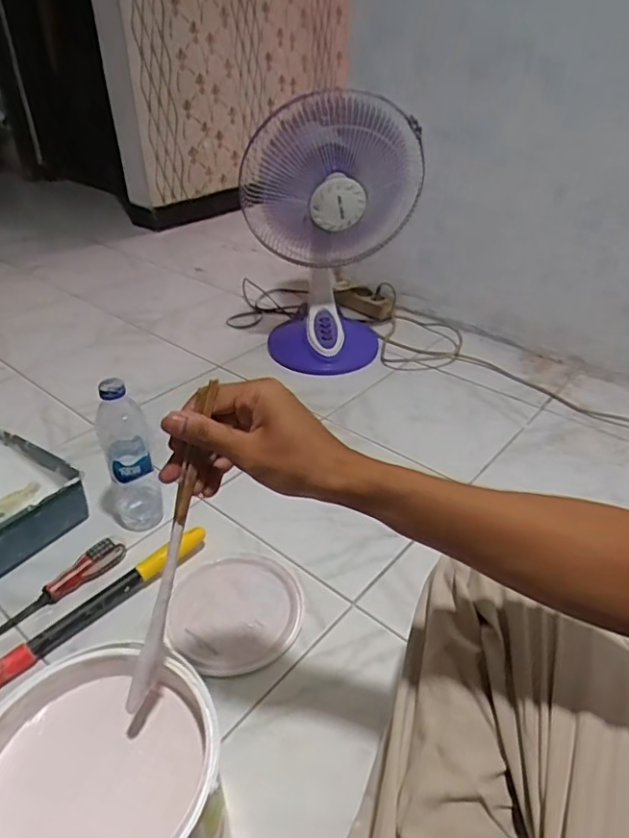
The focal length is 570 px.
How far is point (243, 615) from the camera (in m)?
0.72
